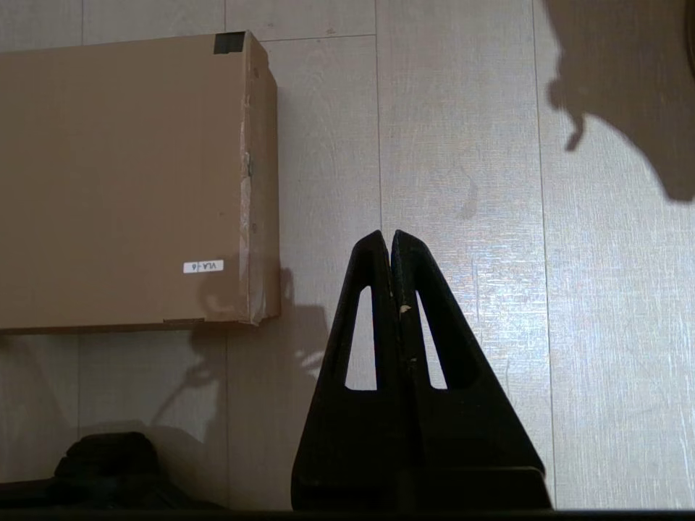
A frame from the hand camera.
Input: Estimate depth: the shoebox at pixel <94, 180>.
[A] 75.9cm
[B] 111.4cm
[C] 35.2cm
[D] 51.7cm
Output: D
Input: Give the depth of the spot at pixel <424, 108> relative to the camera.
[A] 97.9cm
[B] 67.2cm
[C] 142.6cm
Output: B
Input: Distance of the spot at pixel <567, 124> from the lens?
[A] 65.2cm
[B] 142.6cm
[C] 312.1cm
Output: A
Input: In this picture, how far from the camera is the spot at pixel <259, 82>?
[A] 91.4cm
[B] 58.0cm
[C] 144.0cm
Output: B
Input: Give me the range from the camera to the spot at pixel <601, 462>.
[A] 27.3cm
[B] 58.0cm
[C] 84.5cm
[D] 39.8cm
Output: B
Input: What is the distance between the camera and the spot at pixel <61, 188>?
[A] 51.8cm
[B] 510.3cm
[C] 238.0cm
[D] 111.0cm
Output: A
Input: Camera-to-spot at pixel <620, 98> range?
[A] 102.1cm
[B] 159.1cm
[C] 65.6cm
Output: C
